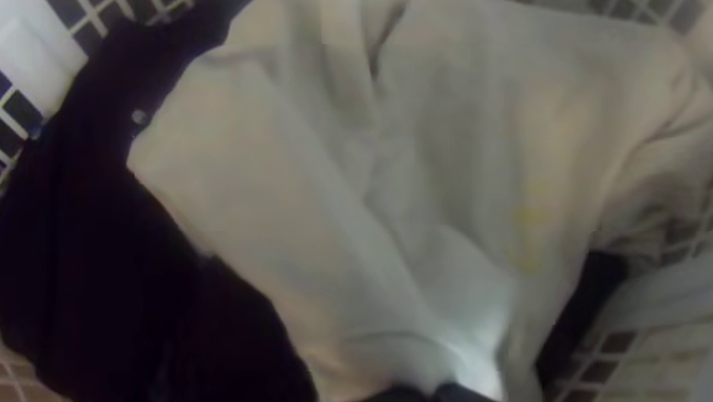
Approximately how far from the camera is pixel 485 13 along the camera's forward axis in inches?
10.39

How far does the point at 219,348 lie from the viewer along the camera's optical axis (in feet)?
0.92

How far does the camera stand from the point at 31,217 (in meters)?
0.29

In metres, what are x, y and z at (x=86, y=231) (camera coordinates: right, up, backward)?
(-0.174, -0.015, -0.291)

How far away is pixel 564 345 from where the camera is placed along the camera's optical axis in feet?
0.91

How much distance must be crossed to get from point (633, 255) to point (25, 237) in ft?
1.29

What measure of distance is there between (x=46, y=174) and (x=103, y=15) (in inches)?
4.27

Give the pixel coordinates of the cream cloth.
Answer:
(431, 151)

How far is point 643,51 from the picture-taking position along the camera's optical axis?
0.804 feet

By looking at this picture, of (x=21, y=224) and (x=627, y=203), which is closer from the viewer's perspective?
(x=627, y=203)

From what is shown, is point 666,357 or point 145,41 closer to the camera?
point 666,357

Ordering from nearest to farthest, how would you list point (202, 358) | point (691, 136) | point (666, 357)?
point (666, 357) < point (691, 136) < point (202, 358)

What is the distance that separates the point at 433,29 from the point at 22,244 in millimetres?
290

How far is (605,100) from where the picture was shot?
0.24 meters

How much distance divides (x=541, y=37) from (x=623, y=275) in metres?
0.16

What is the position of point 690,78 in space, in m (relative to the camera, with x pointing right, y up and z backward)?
(0.187, 0.077, -0.239)

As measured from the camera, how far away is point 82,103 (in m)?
0.29

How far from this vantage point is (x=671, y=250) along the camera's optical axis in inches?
10.12
